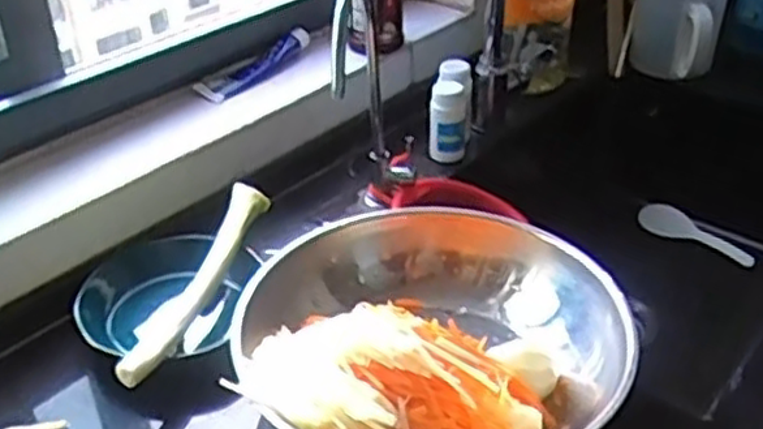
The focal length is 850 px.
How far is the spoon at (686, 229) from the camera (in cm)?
122.8
